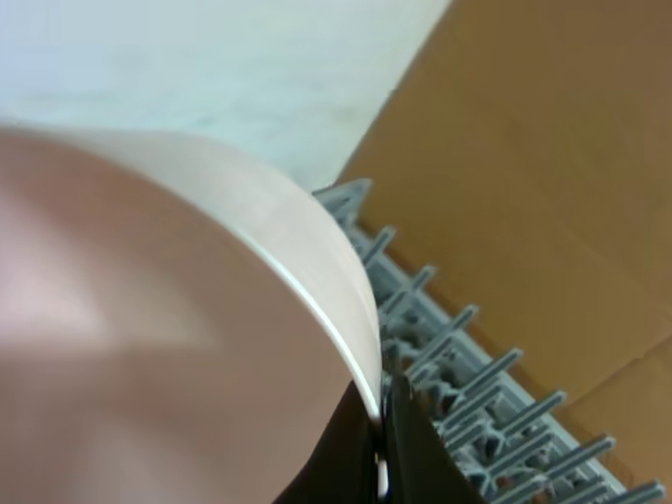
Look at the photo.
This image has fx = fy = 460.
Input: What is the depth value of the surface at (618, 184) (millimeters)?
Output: Roughly 425 mm
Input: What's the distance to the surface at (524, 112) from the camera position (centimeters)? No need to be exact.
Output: Roughly 45 cm
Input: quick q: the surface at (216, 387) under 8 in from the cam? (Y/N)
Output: Y
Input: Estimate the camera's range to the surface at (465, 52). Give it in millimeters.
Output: Roughly 465 mm
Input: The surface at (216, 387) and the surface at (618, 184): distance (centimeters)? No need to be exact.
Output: Roughly 44 cm
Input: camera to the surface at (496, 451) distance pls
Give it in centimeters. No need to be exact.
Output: Roughly 40 cm
